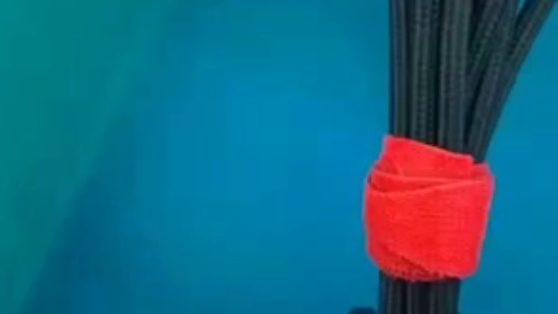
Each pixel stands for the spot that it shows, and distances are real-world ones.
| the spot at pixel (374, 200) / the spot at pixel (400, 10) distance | 2.6 centimetres |
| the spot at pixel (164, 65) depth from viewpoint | 15.7 centimetres |
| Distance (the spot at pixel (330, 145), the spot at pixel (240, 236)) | 3.1 centimetres |
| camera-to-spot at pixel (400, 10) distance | 8.5 centimetres |
